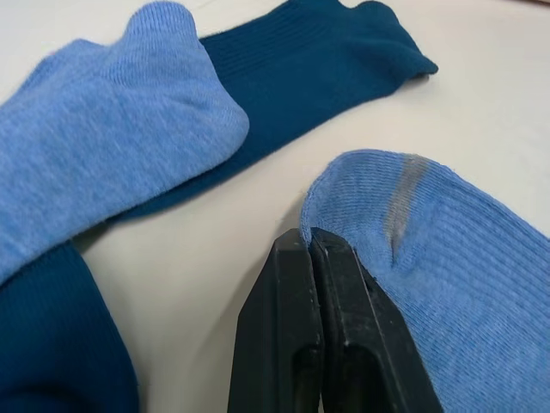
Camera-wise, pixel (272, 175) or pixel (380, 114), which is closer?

Pixel (272, 175)

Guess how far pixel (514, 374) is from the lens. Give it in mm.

About 96 mm

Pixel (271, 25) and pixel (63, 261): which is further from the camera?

Pixel (271, 25)

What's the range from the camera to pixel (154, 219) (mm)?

About 110 mm

